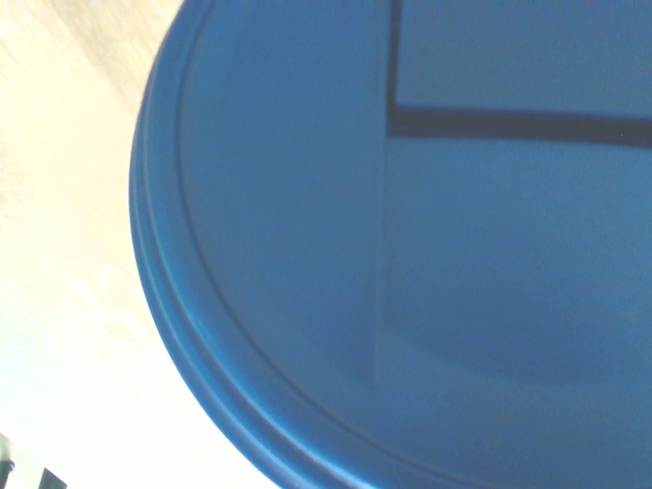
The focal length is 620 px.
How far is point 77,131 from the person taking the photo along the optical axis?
31.9cm

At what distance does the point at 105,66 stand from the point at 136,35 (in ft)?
0.073

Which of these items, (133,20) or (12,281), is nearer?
(133,20)

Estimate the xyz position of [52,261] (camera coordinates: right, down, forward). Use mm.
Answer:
(-160, 13, 364)

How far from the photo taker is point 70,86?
305 mm

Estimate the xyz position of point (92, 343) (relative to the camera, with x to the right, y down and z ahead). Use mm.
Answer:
(-153, 68, 405)

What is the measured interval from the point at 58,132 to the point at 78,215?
0.051 meters

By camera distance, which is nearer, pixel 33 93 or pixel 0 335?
pixel 33 93

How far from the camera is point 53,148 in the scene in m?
0.323

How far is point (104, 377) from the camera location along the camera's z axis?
0.424 m

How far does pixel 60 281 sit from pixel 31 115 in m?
0.107

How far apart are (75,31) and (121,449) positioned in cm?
31.6

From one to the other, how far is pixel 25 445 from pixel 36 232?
195 mm

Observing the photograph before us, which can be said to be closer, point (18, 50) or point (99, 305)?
point (18, 50)

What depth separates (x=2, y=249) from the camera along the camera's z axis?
0.355 metres

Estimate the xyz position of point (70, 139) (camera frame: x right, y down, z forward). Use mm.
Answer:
(-132, -52, 321)

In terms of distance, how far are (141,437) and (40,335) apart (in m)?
0.120

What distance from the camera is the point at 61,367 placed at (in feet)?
1.360

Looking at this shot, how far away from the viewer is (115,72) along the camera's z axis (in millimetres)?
304

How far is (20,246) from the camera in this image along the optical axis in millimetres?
355

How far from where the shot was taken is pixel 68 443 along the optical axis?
0.460 metres
